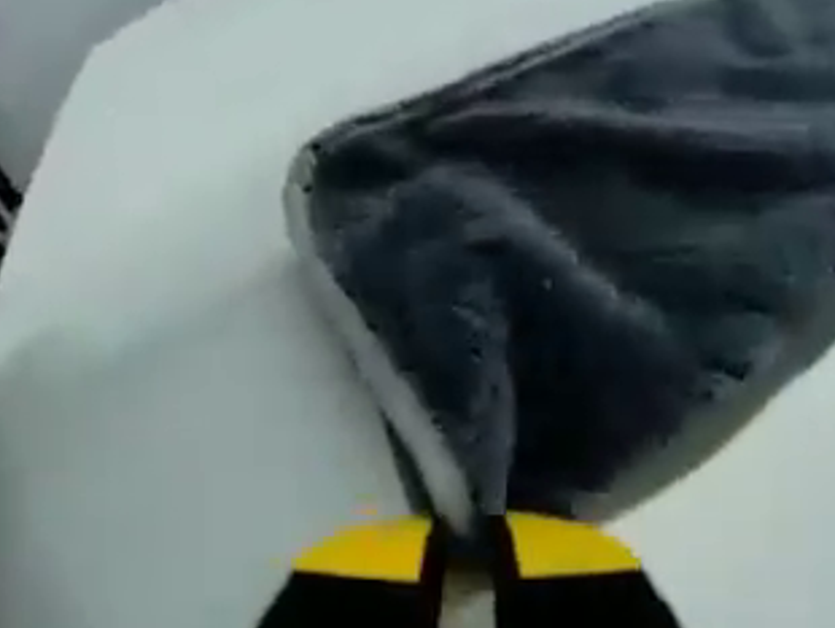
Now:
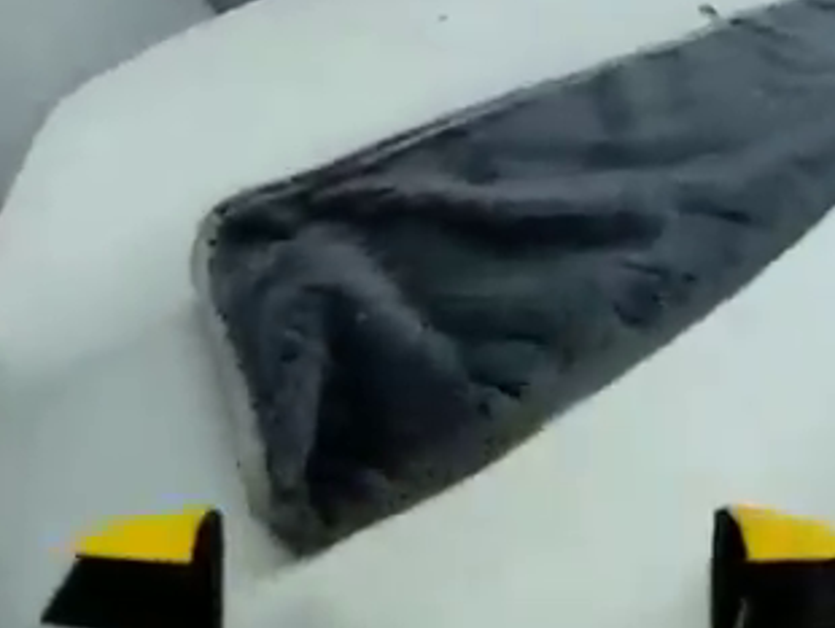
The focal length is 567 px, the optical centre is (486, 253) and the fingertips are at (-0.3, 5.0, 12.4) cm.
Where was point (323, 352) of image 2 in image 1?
[506, 335]
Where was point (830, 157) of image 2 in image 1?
out of view
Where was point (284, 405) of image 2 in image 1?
[482, 416]
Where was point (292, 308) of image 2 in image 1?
[453, 277]
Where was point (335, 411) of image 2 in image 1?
[532, 410]
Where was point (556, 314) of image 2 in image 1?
[776, 276]
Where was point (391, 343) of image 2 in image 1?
[588, 317]
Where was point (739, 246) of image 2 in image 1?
out of view
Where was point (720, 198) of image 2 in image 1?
out of view
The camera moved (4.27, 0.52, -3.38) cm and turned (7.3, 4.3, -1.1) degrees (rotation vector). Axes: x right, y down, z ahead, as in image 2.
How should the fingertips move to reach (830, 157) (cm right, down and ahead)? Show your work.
In image 1: out of view, so can't triangulate
Estimated depth ≈ 22.0 cm
Right of the camera ≈ 15.6 cm
Down from the camera ≈ -4.4 cm
Offset = (right, down, depth) - fingertips = (15.6, -4.4, 22.0) - (-0.3, 5.0, 12.4) = (15.9, -9.4, 9.6) cm
Between the fingers? no
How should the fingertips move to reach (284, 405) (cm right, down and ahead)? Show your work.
In image 1: (482, 416)
Lens distortion: too large to triangulate
Estimated depth ≈ 14.5 cm
Right of the camera ≈ -5.6 cm
Down from the camera ≈ 4.2 cm
Offset = (right, down, depth) - fingertips = (-5.6, 4.2, 14.5) - (-0.3, 5.0, 12.4) = (-5.3, -0.8, 2.1) cm
Between the fingers? no
